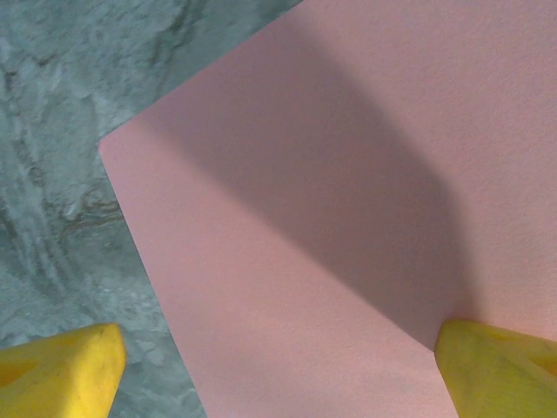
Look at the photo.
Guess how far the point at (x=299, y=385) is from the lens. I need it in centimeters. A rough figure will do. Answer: 12 cm
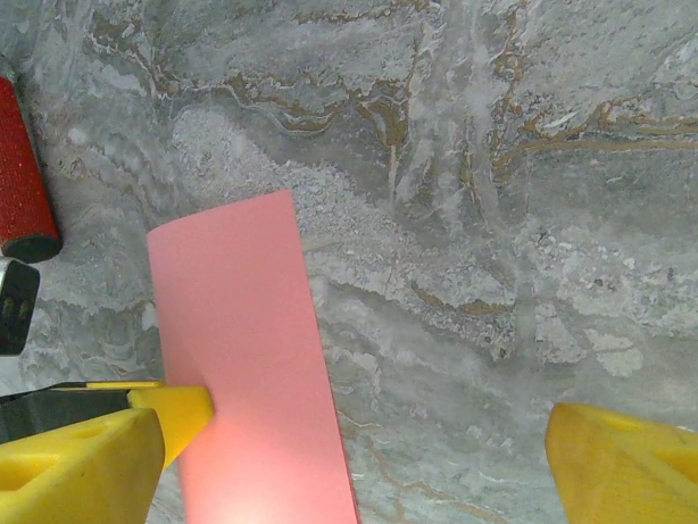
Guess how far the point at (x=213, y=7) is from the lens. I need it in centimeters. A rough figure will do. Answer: 26 cm
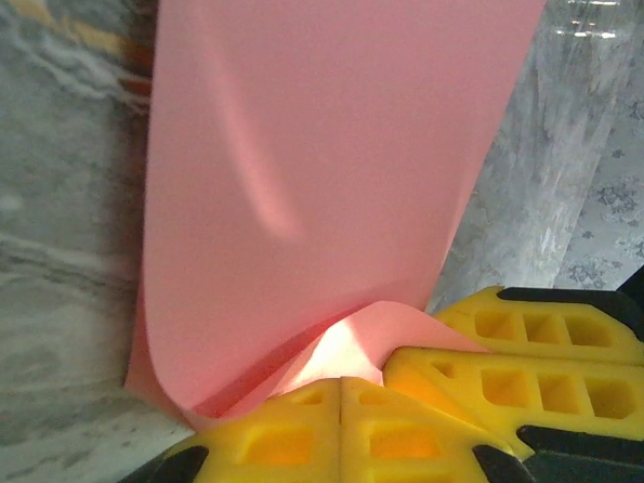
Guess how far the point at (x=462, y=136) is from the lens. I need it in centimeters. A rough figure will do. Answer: 11 cm
